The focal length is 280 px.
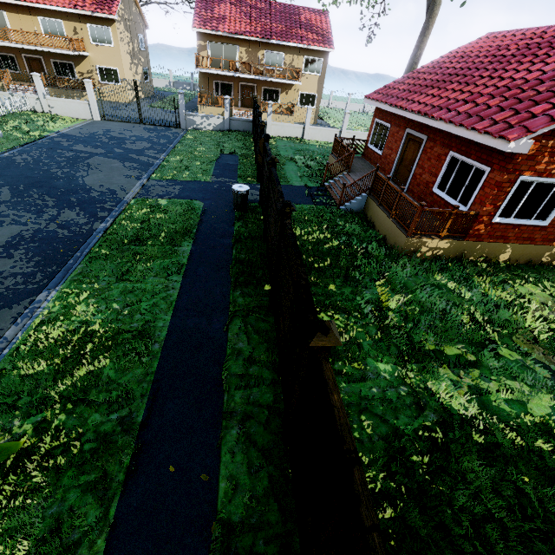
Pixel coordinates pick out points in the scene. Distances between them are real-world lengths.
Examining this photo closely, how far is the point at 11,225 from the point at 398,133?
50.2 ft

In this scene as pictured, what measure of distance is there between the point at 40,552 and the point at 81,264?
20.0 feet

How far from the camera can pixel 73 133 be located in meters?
17.5

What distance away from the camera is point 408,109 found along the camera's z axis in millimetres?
11047

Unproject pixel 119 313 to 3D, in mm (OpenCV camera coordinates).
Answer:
(-3455, 786, 6059)

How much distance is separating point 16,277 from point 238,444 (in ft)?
22.3

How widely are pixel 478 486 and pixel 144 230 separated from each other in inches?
388

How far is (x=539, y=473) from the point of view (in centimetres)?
413

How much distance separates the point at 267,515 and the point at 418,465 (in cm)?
235

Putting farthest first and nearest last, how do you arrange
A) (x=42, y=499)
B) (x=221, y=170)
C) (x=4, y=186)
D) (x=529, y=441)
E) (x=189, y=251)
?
(x=221, y=170)
(x=4, y=186)
(x=189, y=251)
(x=529, y=441)
(x=42, y=499)

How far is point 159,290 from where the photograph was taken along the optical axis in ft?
22.0

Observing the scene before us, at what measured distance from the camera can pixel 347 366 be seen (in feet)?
18.0

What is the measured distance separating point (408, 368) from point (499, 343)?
2.34 metres

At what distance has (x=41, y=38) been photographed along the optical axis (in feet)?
76.6

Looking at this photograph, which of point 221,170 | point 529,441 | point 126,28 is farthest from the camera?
point 126,28

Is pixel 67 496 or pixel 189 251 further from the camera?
pixel 189 251

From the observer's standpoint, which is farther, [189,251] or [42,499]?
[189,251]

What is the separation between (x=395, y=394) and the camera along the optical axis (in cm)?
511

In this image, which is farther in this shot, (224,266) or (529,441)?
(224,266)

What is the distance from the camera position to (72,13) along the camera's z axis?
24.6 metres

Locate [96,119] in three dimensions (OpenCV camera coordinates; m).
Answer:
(-13.66, -11.96, 20.97)

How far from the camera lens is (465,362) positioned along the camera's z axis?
589 centimetres

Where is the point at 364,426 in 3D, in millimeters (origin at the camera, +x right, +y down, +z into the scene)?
(1441, 2460, 4590)
